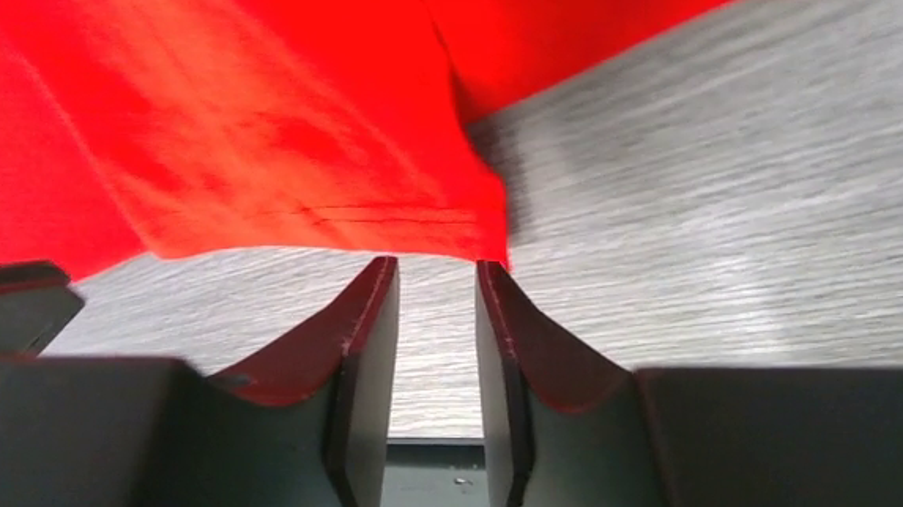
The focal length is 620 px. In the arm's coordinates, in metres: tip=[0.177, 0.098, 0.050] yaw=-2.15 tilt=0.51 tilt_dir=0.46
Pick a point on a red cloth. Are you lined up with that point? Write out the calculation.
Red cloth: pixel (259, 13)
Going straight down, the gripper lands at: (485, 201)
Gap right in the image ~ -0.065 m
Gap up in the image ~ 0.046 m
Image right, in the arm's axes = (cos(yaw), sin(yaw)) = (cos(-2.15), sin(-2.15)) = (-0.547, -0.837)
Image up, in the arm's axes = (-sin(yaw), cos(yaw)) = (0.837, -0.547)
Move = gap right * image right + gap up * image up = -0.065 * (-0.547, -0.837) + 0.046 * (0.837, -0.547) = (0.074, 0.029) m
Goal = tip + move = (0.177, 0.098) + (0.074, 0.029) = (0.251, 0.127) m
Length of the move = sqrt(0.074**2 + 0.029**2) = 0.079 m
Lined up (within 0.02 m)? 0.079 >= 0.02, so no
